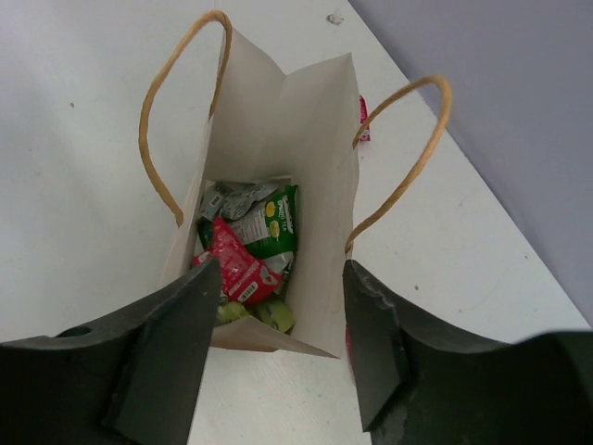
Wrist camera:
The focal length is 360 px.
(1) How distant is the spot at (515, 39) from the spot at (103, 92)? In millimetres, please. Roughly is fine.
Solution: 554 mm
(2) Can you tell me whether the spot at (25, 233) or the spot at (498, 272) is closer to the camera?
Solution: The spot at (25, 233)
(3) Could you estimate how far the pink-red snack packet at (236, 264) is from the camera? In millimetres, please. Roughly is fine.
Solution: 370 mm
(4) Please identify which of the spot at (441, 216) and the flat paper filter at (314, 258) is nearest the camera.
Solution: I don't see a flat paper filter.
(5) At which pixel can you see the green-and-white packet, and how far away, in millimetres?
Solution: (273, 222), 396 mm
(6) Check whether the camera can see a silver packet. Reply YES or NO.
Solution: YES
